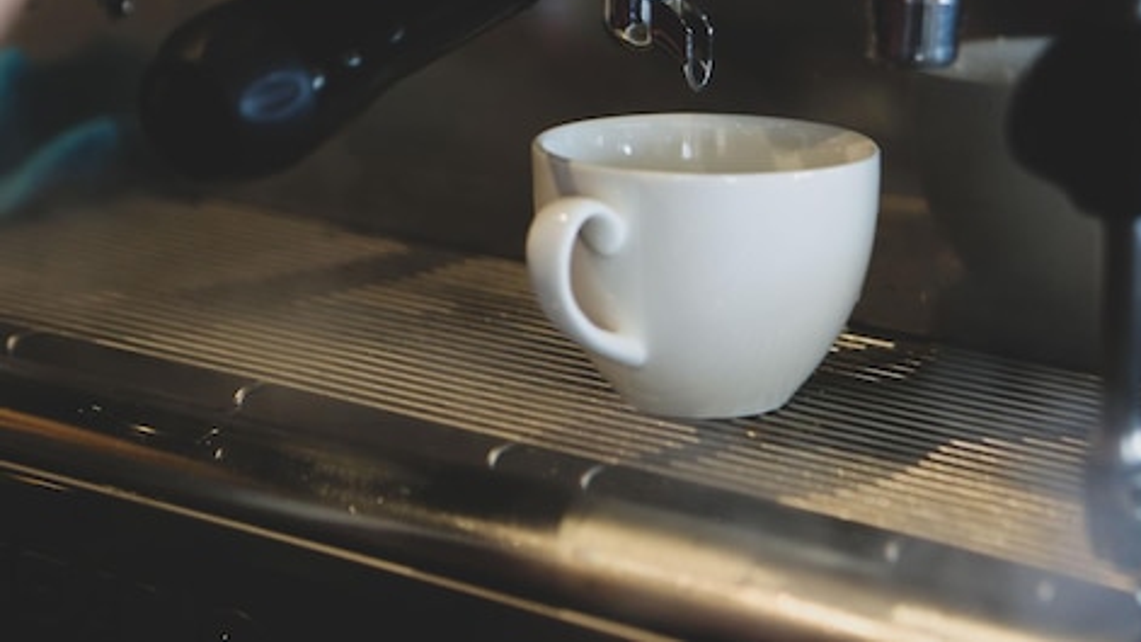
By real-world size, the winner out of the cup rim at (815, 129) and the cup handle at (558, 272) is the cup rim.
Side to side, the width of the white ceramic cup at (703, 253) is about 9.0cm.
